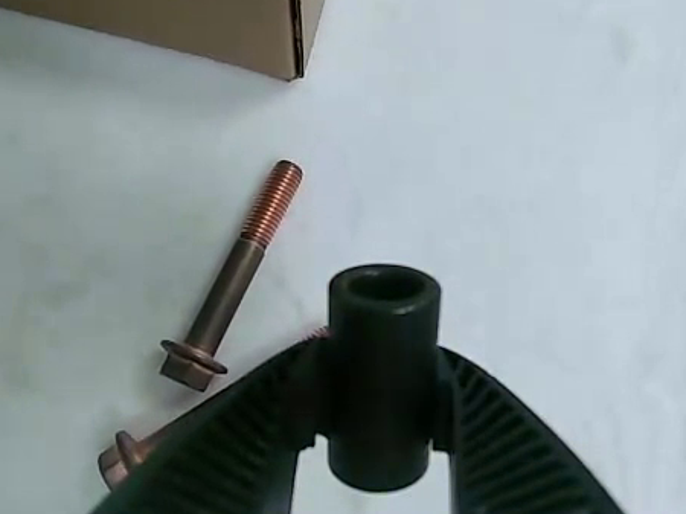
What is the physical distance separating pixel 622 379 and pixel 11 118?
21.1 cm

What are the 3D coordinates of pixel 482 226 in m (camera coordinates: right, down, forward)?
(0.046, -0.010, 0.222)

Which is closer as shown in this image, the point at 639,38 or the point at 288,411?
the point at 288,411

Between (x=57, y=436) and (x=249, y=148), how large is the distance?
10.4cm

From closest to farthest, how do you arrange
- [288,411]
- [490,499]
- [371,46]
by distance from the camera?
1. [490,499]
2. [288,411]
3. [371,46]

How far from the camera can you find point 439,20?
0.238 m

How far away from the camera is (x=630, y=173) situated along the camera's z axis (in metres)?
0.227

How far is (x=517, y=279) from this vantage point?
0.218 m

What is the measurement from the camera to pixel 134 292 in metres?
0.217

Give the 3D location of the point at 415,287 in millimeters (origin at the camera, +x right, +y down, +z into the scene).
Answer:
(14, 6, 127)

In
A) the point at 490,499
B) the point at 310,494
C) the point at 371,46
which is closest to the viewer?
the point at 490,499

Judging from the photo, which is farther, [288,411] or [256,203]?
[256,203]

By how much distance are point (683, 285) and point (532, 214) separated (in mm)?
55

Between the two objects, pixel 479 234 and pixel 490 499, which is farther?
pixel 479 234

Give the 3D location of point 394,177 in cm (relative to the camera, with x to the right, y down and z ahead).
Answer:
(1.7, -2.6, 22.6)

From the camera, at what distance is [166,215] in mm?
222

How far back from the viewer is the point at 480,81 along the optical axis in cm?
23.3

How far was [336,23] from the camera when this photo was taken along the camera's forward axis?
0.237 m

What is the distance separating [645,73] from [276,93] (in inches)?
5.04

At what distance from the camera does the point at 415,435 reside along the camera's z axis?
12.9cm

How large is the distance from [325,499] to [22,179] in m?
0.136

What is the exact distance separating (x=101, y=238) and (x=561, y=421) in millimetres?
154

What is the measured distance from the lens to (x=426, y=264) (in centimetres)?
22.0
